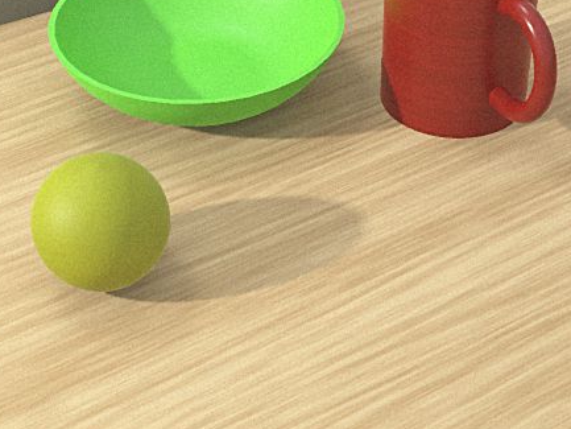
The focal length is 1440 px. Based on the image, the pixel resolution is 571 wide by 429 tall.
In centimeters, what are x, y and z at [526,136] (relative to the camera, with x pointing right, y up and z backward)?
(11.3, 3.6, -67.4)

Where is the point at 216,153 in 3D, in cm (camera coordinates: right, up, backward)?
(-3.2, 2.8, -66.4)

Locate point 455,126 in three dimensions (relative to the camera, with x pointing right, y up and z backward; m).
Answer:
(0.079, 0.041, -0.668)

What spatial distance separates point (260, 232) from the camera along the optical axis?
620mm

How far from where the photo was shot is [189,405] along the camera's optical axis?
54.2cm

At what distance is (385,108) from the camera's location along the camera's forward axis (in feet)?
2.265

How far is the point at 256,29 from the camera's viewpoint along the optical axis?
28.83 inches

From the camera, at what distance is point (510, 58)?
65.3 centimetres

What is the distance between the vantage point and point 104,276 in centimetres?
56.4

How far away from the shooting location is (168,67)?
2.340 feet

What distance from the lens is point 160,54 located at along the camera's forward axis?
2.370 feet

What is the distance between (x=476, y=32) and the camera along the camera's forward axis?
2.088ft
